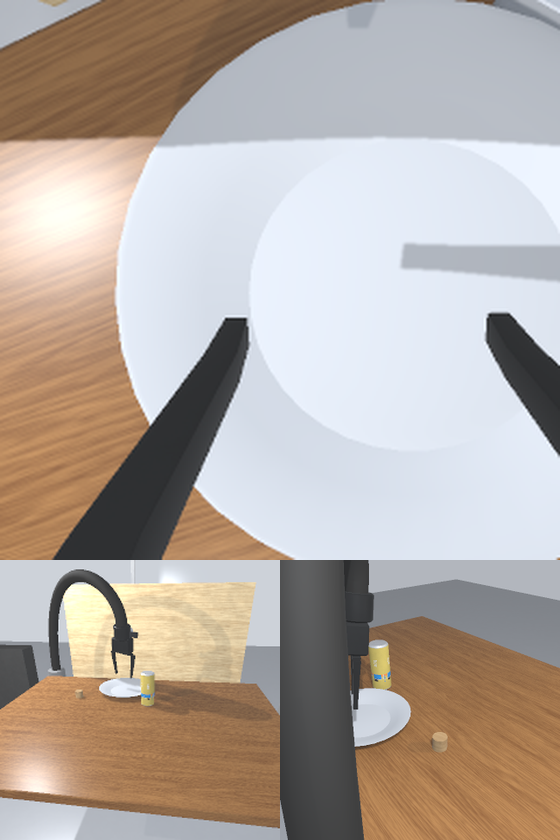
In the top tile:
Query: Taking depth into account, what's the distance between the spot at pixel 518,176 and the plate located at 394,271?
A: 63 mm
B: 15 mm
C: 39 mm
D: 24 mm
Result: A
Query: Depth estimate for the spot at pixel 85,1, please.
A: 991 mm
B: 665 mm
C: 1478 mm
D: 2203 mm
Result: A
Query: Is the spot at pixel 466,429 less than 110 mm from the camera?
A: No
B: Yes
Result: A
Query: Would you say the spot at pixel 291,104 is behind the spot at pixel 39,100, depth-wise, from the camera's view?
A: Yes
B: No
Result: B
